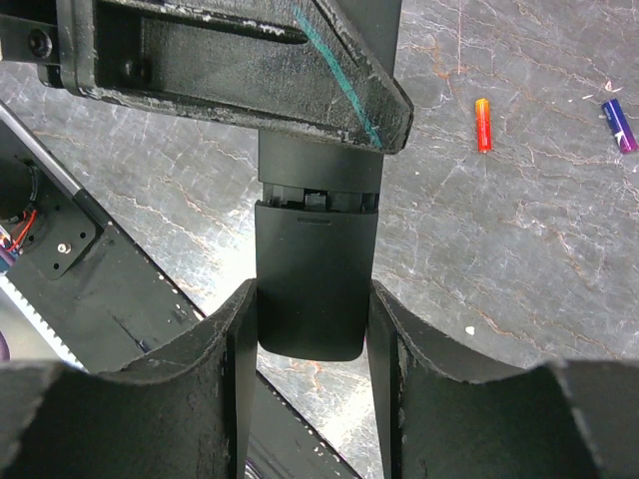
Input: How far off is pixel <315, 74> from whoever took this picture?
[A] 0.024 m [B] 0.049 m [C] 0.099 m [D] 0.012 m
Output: [C]
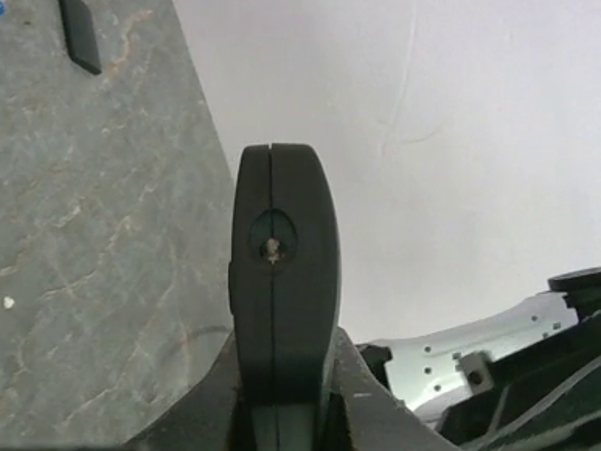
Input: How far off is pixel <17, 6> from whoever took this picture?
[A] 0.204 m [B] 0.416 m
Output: [B]
